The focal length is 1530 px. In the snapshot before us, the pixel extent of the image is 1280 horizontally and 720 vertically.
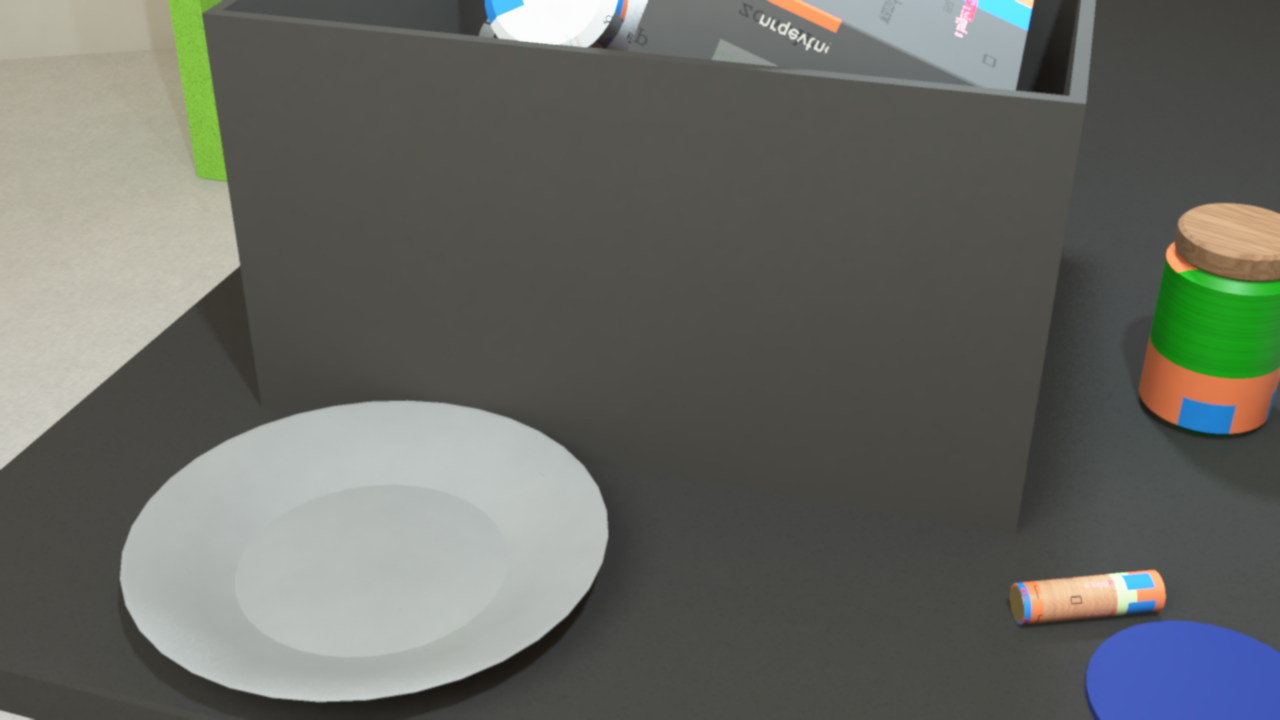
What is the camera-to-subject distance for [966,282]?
0.676 m

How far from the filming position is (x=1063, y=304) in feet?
3.043

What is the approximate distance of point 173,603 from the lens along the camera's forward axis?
66.9cm

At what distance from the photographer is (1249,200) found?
41.42 inches

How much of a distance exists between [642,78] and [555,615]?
0.771ft

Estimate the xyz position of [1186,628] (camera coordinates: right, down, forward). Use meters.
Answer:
(0.240, 0.118, 0.673)

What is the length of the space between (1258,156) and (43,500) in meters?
0.854

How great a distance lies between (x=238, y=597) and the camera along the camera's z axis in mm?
689

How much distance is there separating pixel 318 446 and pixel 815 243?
0.273 m

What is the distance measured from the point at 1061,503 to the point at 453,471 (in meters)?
0.302

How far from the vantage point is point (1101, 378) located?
85.6 cm

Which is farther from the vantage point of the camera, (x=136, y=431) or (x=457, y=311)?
(x=136, y=431)

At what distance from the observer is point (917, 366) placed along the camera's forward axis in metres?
0.704

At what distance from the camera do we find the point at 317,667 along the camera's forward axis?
0.644 m

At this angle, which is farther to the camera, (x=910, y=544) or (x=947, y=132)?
(x=910, y=544)

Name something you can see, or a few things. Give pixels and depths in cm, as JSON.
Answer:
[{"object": "jar", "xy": [1217, 323], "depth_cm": 76.8}]

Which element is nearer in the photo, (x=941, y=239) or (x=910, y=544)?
(x=941, y=239)

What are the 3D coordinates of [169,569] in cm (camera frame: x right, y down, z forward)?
(-21.1, 9.4, 68.8)
